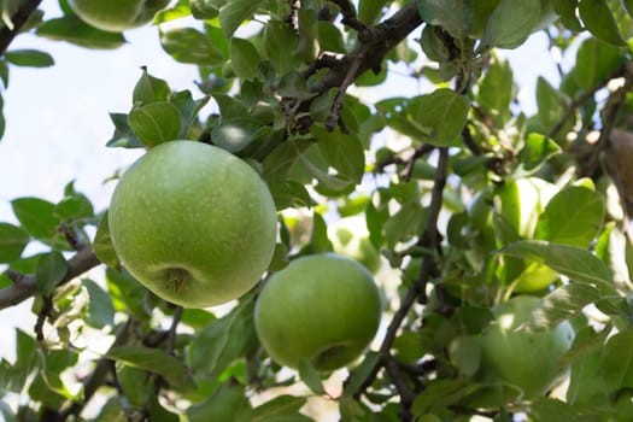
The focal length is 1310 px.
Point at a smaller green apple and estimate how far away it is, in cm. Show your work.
Pixel: (318, 312)
Opposite edges: (258, 335), (377, 289)
Size in the image = sqrt((377 - 258)**2 + (335 - 289)**2) = 128 px
True size ~ 8.0 cm
Distance = focal length * true size / size in the image = 1310 * 8.0 / 128 = 81.9 cm
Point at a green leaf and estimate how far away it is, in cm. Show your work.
Pixel: (562, 259)
Opposite edges: (508, 245), (610, 275)
Size in the image = sqrt((610 - 508)**2 + (275 - 245)**2) = 106 px
True size ~ 5.5 cm
Distance = focal length * true size / size in the image = 1310 * 5.5 / 106 = 68.0 cm
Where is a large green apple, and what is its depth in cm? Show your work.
Pixel: (193, 223)
Opposite edges: (128, 170), (259, 277)
Size in the image = sqrt((259 - 128)**2 + (277 - 170)**2) = 169 px
True size ~ 8.0 cm
Distance = focal length * true size / size in the image = 1310 * 8.0 / 169 = 62.0 cm
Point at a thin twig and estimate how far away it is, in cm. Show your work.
Pixel: (423, 269)
Opposite edges: (358, 394), (447, 151)
Size in the image = sqrt((447 - 358)**2 + (394 - 151)**2) = 259 px
True size ~ 17.2 cm
Distance = focal length * true size / size in the image = 1310 * 17.2 / 259 = 87.0 cm
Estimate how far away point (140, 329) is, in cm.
96.4
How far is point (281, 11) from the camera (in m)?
0.730
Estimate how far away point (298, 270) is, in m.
0.843
